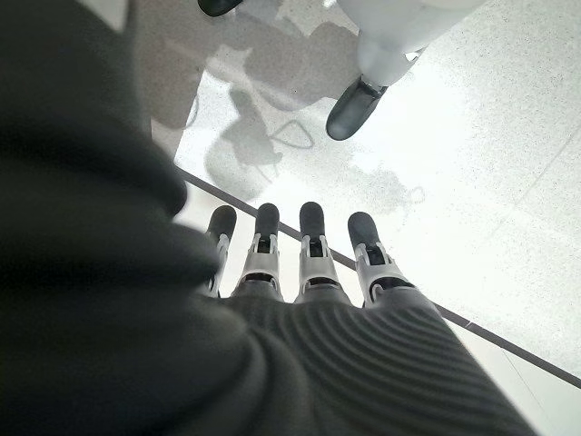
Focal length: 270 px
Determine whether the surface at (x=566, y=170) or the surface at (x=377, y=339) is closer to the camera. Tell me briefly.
The surface at (x=377, y=339) is the nearer one.

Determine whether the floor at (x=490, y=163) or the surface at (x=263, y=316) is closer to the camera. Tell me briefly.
The surface at (x=263, y=316) is the nearer one.

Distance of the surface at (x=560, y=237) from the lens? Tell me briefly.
Around 53.0 centimeters.

